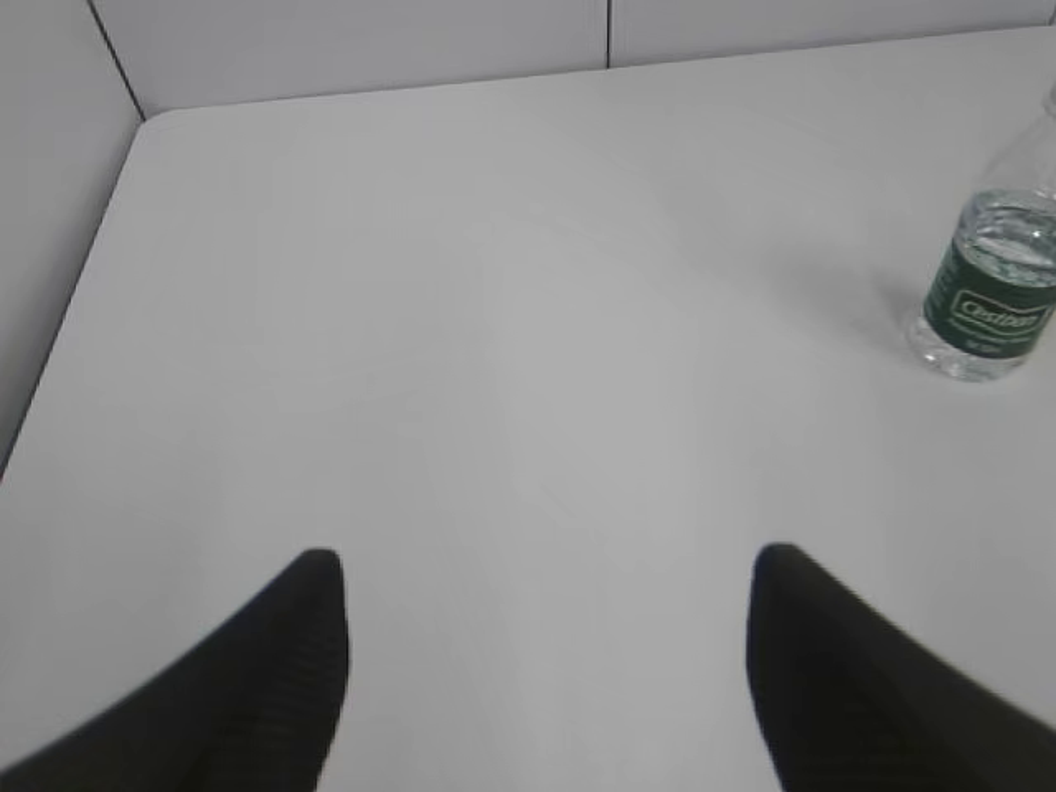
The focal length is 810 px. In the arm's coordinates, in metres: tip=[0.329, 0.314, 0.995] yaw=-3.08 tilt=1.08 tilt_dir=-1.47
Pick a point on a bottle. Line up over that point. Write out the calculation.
Bottle: pixel (990, 273)
Spot straight below the gripper: below the image
Gap right in the image: about 0.211 m
Gap up in the image: about 0.250 m
Image right, in the arm's axes = (cos(yaw), sin(yaw)) = (cos(-3.08), sin(-3.08)) = (-0.998, -0.062)
Image up, in the arm's axes = (-sin(yaw), cos(yaw)) = (0.062, -0.998)
Move = gap right * image right + gap up * image up = 0.211 * (-0.998, -0.062) + 0.250 * (0.062, -0.998) = (-0.195, -0.263) m
Target = tip + move = (0.329, 0.314) + (-0.195, -0.263) = (0.134, 0.051) m
Distance to move = sqrt((-0.195)^2 + (-0.263)^2) = 0.327 m
Lined up before moving (within 0.02 m)? 0.327 >= 0.02, so no
